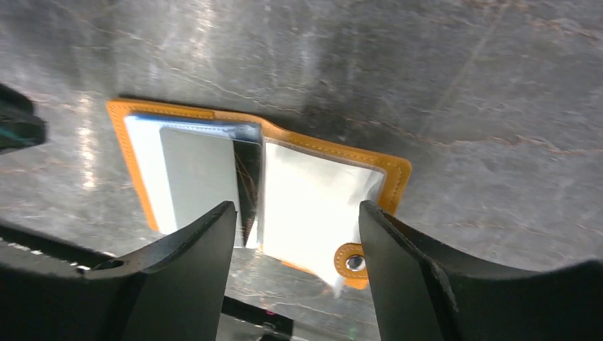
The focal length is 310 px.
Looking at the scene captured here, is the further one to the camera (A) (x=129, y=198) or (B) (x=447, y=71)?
(A) (x=129, y=198)

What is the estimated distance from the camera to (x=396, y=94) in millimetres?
141

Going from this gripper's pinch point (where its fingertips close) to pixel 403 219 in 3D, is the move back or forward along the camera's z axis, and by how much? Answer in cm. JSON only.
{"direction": "forward", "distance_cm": 3.8}

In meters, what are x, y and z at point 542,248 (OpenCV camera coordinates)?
(0.148, 0.047, 0.186)

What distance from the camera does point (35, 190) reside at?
221 mm

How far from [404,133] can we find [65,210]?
0.248 metres

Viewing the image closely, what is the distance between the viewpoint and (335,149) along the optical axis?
5.91 inches

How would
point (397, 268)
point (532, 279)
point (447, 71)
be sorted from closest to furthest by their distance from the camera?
point (532, 279) → point (397, 268) → point (447, 71)

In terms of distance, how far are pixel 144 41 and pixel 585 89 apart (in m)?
0.195

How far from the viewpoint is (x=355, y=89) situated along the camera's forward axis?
0.142m

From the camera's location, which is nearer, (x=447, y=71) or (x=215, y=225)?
(x=215, y=225)

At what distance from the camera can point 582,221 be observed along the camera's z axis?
0.556 feet

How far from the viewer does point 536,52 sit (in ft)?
0.401

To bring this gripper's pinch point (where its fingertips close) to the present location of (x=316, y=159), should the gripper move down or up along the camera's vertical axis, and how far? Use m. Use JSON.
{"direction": "up", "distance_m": 0.023}

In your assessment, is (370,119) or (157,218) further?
(157,218)

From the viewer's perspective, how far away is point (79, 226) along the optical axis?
0.242 m

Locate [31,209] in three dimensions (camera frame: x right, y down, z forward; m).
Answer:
(-0.209, 0.030, 0.237)

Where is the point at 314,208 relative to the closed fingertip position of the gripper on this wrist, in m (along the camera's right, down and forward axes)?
(0.009, 0.003, 0.019)

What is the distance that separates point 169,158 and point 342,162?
0.317ft

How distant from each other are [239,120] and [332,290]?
160 millimetres

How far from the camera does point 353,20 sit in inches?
4.90

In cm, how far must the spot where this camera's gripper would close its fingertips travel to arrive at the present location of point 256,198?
3.8

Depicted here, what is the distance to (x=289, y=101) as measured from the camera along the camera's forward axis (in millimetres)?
150

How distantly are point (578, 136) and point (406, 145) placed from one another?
0.076 m

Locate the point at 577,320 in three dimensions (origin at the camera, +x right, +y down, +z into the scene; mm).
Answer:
(32, 17, 35)

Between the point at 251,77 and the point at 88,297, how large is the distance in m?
0.118

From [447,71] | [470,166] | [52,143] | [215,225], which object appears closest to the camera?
[215,225]
